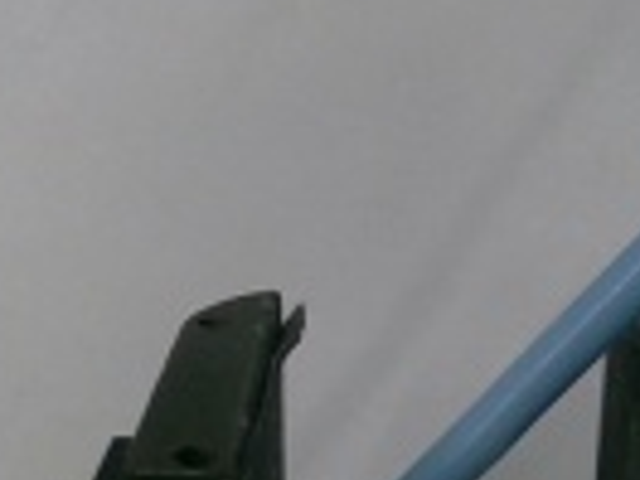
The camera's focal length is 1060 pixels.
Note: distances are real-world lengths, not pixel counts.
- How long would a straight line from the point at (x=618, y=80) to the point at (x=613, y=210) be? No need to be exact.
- 0.02 metres.
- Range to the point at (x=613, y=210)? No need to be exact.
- 0.15 metres.
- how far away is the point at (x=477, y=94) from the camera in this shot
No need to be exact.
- 0.17 metres.
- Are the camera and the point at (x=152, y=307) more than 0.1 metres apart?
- Yes.
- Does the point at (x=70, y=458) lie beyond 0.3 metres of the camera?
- No.
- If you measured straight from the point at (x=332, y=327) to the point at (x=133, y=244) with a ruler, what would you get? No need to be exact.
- 0.04 metres.
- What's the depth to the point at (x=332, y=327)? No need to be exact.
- 0.16 metres.
